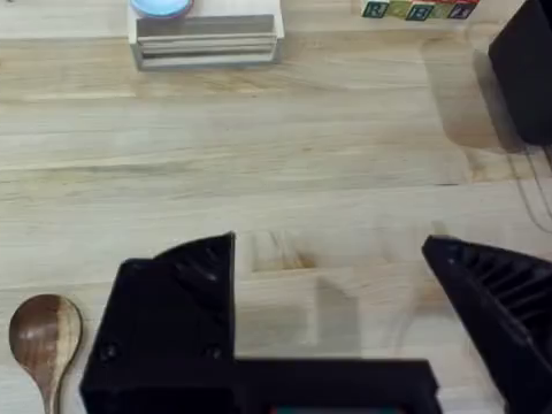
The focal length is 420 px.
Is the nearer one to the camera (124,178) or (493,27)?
(124,178)

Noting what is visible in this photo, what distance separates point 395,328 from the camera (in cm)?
47.3

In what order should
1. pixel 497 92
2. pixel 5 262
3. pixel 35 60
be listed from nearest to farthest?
pixel 5 262, pixel 35 60, pixel 497 92

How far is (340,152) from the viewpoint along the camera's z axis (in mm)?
530

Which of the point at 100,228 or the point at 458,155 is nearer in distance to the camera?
the point at 100,228

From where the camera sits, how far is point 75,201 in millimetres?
464

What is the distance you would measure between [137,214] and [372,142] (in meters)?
0.301

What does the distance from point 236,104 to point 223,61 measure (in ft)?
0.193

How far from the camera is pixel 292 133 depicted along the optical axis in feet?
1.734

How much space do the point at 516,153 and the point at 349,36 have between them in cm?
26.4

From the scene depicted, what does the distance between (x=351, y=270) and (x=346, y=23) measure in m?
0.341

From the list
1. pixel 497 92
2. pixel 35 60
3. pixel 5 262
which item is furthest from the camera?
pixel 497 92

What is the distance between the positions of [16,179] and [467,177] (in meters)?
0.542

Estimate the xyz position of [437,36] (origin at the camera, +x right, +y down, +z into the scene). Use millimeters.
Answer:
(221, -236, 604)

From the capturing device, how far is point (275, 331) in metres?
0.454

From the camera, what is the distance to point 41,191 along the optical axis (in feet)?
1.514

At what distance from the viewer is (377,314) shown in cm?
47.5

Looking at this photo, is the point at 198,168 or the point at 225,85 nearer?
the point at 198,168

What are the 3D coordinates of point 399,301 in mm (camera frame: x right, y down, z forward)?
(137, 106, 483)

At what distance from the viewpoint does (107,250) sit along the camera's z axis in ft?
1.486

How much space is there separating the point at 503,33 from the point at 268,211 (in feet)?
1.145

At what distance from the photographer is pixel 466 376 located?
0.469 meters

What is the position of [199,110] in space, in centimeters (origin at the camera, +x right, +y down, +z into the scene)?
(-9.6, -12.0, 52.0)
